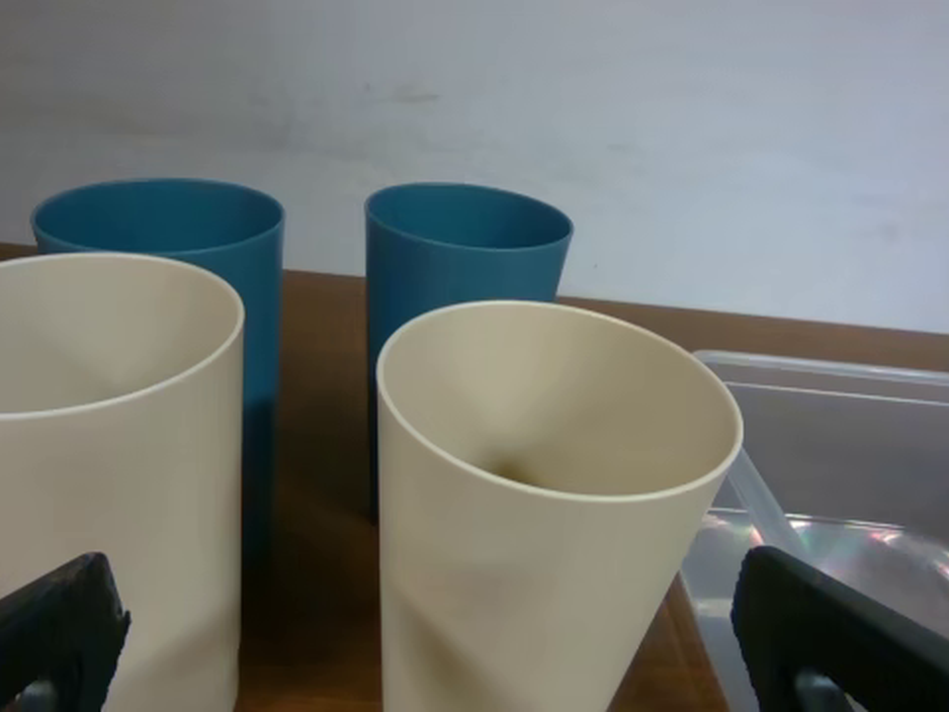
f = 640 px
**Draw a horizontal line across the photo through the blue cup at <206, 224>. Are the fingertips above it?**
no

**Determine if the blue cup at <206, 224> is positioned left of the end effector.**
yes

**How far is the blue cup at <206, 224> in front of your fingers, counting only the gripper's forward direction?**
approx. 0.212 m

